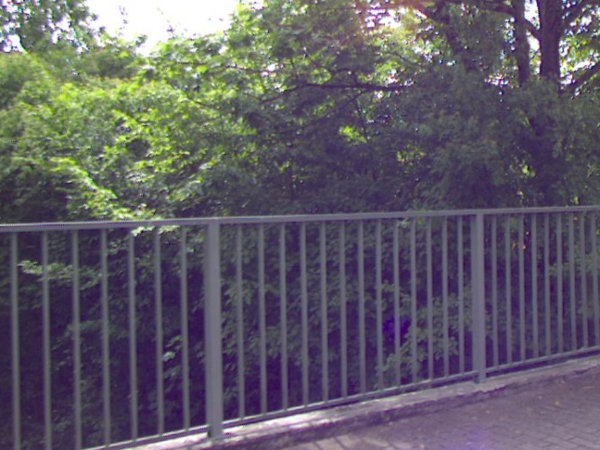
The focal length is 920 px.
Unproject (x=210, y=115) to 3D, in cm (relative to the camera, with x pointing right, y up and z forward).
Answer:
(-105, 126, 1105)

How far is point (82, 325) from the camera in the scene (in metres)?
10.9

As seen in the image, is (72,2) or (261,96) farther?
(72,2)

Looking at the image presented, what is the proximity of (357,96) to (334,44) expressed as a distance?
2.40 meters

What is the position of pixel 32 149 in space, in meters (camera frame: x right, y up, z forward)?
(-3.30, 0.92, 11.65)

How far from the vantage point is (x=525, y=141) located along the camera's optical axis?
827 cm

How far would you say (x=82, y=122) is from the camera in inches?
435

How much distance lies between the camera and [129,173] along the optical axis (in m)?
11.1

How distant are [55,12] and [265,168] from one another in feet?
36.5

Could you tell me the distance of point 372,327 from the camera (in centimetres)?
1056

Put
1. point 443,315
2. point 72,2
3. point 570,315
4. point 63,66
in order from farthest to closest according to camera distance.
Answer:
point 72,2
point 63,66
point 443,315
point 570,315

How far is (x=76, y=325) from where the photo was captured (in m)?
10.9

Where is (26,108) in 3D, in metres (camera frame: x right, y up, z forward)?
(-3.65, 1.52, 12.56)

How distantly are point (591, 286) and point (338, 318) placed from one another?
2302 mm

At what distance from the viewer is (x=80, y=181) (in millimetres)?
9855

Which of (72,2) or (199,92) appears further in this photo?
(72,2)

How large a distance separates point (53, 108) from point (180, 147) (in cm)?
155

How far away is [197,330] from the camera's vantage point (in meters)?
12.0

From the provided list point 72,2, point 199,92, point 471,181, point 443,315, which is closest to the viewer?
point 471,181

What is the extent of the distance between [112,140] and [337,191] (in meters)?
4.68

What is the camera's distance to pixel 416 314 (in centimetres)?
808

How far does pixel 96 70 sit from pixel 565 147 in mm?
8435

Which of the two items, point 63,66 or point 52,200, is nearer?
point 52,200
